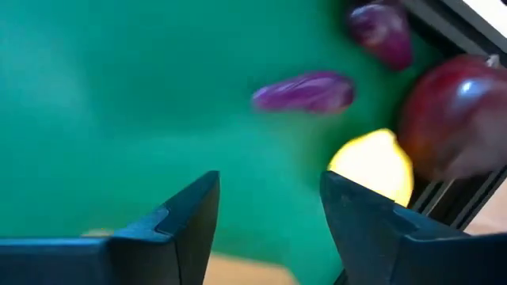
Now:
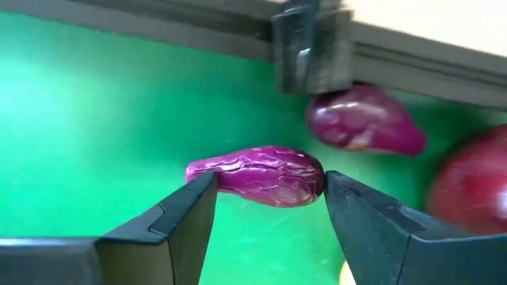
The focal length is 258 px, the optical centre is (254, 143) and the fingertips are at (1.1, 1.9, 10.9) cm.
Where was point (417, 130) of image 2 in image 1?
[408, 46]
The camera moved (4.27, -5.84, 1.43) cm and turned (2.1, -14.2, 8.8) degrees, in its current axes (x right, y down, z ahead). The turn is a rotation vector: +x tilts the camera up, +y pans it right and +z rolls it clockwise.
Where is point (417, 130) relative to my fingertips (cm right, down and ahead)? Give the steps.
Match in image 1: (408, 46)
Lens distortion: small
Corrected for the turn = (408, 46) rotated by (-2.1, 14.2, -8.8) degrees = (487, 7)
Parallax in y = 7 - 130 = -123 px
Pixels from centre = 7 - 143 = -136 px
Depth = (focal length × move down - pixels from centre × move ahead) / parallax = (258 × (-5.84) - (-136) × 1.43) / (-123) = (-1506.72 - (-194.48)) / (-123) = -1312.24 / (-123) = 10.7 cm
Right of the camera ≈ 6.9 cm
Down from the camera ≈ -0.6 cm
Offset = (right, down, depth) - fingertips = (6.9, -0.6, 10.7) - (1.1, 1.9, 10.9) = (5.8, -2.5, -0.2) cm
Between the fingers? no
